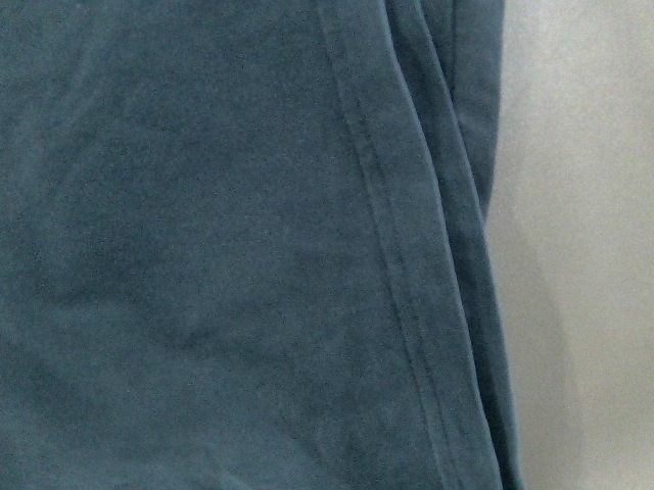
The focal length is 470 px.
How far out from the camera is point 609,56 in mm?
143

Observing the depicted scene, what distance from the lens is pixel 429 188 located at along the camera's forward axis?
139 mm

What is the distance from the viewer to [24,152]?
0.523 feet

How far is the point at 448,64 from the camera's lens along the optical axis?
14.0 centimetres

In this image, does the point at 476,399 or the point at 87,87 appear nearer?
the point at 476,399

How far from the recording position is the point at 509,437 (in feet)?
0.46

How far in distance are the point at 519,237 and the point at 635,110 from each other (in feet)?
0.17

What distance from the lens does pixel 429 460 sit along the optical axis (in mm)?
139

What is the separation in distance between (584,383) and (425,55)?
0.364 ft

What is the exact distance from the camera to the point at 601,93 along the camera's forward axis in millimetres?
143

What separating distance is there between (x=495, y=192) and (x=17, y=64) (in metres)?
0.17

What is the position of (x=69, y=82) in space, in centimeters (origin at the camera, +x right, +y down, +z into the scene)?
(-8.6, -5.4, 15.7)

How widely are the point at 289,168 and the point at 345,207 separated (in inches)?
0.83

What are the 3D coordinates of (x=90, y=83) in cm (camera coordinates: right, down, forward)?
(-7.9, -5.3, 15.6)

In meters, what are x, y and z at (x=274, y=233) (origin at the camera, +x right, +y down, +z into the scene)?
(-0.017, -0.003, 0.147)

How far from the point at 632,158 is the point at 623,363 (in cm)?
6.3

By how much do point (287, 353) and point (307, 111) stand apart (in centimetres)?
7.4

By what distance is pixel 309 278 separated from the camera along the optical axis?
145mm

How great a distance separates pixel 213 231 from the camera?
15.0 centimetres
